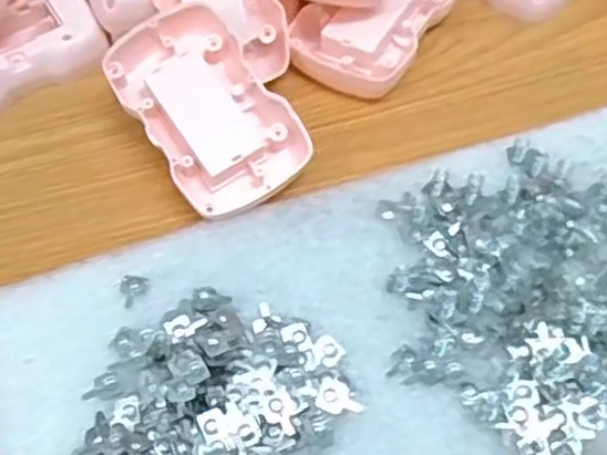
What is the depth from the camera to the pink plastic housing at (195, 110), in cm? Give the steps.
Opposite edges: (148, 18), (270, 198)
Physical size across the view ≈ 8.9 cm
Apparent size = sqrt((270 - 148)^2 + (198 - 18)^2) = 217 px
Focal length ≈ 820 px
Distance from the camera = focal length * physical size / apparent size = 820 * 8.9 / 217 = 33.6 cm
